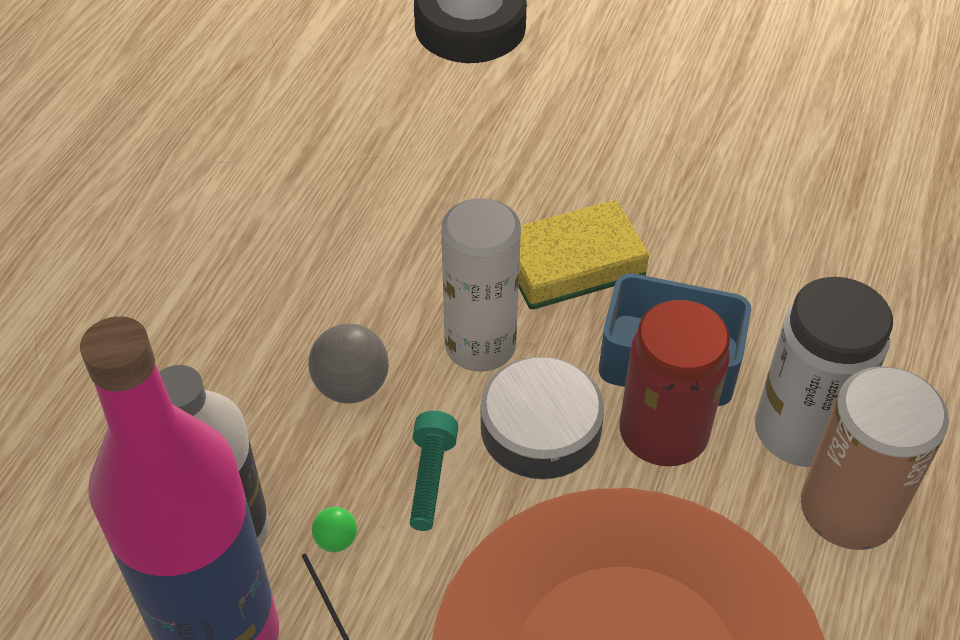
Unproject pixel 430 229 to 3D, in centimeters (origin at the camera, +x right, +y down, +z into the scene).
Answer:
(-4.0, -7.3, 102.6)

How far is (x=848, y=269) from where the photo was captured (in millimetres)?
1001

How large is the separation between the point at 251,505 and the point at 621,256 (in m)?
0.343

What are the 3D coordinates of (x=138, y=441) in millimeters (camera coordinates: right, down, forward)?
(-163, 58, 610)

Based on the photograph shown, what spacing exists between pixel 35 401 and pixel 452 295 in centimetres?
31.3

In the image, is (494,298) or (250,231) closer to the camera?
(494,298)

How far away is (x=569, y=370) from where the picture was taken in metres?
0.896

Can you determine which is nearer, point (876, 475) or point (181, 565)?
point (181, 565)

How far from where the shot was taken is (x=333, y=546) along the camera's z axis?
828 mm

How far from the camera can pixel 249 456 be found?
78.3cm

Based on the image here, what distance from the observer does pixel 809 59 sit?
45.57 inches

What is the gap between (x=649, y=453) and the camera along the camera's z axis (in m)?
0.874

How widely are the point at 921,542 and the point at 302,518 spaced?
1.356 feet

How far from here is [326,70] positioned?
1.147m

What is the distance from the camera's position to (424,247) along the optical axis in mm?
1014

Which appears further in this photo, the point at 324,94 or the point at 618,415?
the point at 324,94

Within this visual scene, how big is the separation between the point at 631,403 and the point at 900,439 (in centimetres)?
17.7

